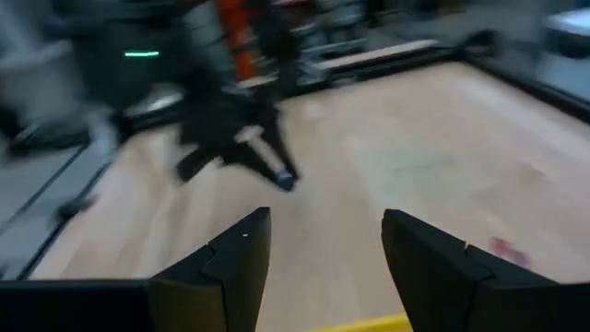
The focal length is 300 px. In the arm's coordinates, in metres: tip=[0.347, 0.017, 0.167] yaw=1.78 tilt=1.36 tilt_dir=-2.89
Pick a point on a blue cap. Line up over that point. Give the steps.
Blue cap: at (287, 180)
Where the gripper would land: below the picture
Gap right in the picture: about -0.044 m
Gap up in the picture: about 0.195 m
Picture right, in the arm's axes = (cos(yaw), sin(yaw)) = (cos(1.78), sin(1.78)) = (-0.208, 0.978)
Picture up, in the arm's axes = (-sin(yaw), cos(yaw)) = (-0.978, -0.208)
Move = gap right * picture right + gap up * picture up = -0.044 * (-0.208, 0.978) + 0.195 * (-0.978, -0.208) = (-0.182, -0.084) m
New position = tip + move = (0.347, 0.017) + (-0.182, -0.084) = (0.165, -0.067) m
Length of the move = sqrt((-0.182)^2 + (-0.084)^2) = 0.200 m
Lined up to begin with (within 0.02 m)? 0.200 >= 0.02, so no
